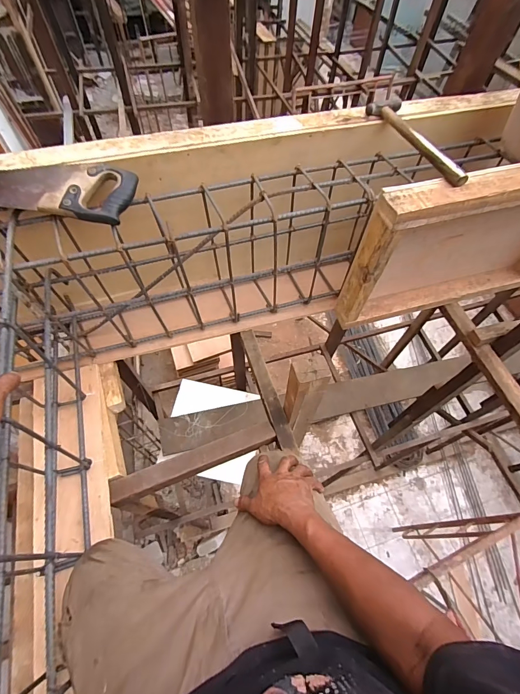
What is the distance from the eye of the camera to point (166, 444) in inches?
72.08

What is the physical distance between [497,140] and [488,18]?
26.1 centimetres

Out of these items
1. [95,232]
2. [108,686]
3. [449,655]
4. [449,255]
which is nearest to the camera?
[449,655]

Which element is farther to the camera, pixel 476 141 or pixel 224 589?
pixel 476 141

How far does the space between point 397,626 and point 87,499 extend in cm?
61.4

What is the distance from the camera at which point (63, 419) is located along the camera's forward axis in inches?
31.32

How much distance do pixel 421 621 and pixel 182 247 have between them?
70.6 centimetres

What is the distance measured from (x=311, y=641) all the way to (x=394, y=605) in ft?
0.319

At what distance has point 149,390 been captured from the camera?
204.6 centimetres

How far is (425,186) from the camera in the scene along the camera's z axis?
2.113ft

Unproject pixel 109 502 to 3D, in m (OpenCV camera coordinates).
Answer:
(-0.322, 0.332, 0.734)

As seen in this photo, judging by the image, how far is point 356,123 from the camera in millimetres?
756

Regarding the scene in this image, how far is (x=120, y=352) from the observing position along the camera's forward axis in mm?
900

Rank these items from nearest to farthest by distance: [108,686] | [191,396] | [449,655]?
[449,655]
[108,686]
[191,396]

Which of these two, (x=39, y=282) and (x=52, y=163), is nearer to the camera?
(x=52, y=163)

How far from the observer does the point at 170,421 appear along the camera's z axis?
193.3cm

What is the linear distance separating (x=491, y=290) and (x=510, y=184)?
43.6 cm

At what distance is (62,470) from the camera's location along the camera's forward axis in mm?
735

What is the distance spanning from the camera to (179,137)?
710 millimetres

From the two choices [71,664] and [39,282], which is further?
[39,282]

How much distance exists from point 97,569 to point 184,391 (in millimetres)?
1489

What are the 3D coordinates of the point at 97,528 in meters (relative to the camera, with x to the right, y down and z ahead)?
(-0.328, 0.367, 0.692)

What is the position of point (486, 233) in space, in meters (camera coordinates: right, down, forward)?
(0.570, -0.285, 0.862)
